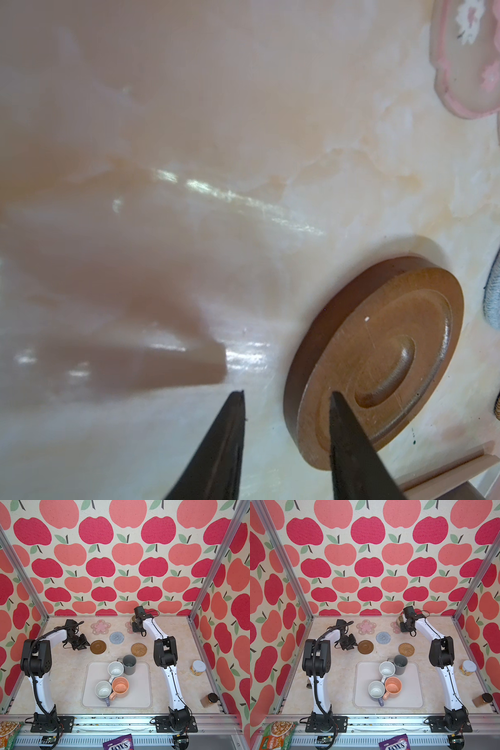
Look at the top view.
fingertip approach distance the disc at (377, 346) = 3.4 centimetres
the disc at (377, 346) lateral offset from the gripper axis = right: 4.3 centimetres
